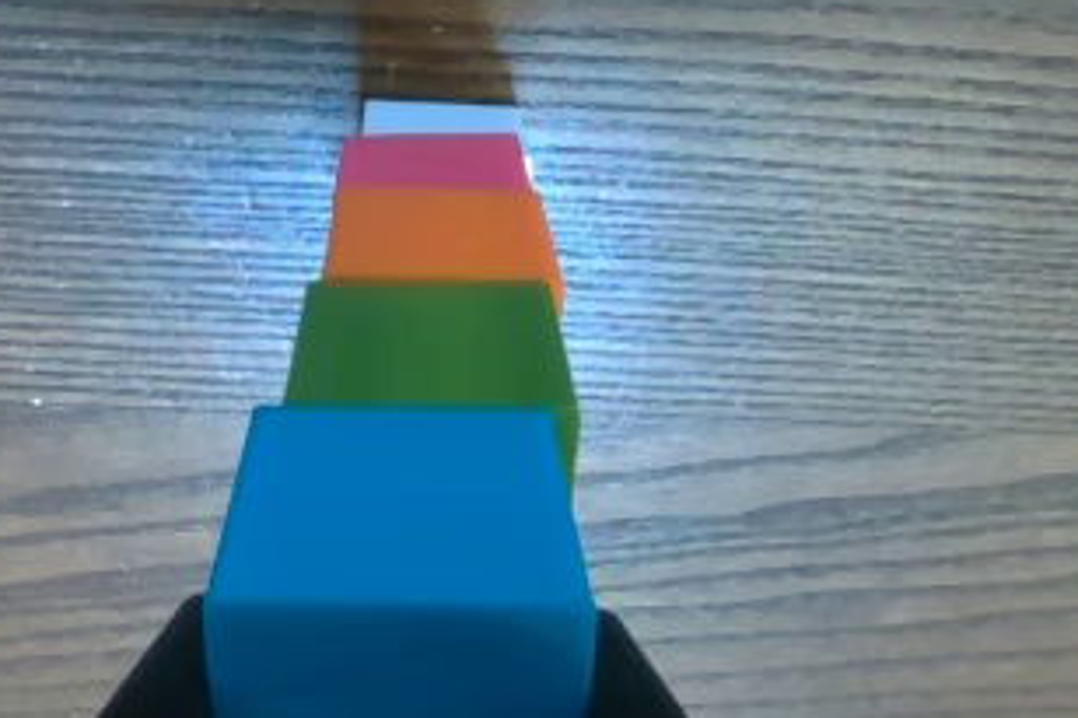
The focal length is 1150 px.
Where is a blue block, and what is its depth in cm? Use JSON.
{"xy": [404, 593], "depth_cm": 7.9}
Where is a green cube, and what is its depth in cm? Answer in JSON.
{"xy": [404, 341], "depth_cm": 11.1}
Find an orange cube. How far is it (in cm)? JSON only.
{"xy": [411, 232], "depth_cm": 13.0}
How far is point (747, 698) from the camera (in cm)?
24.8
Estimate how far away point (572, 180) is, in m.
0.20
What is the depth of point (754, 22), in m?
0.18
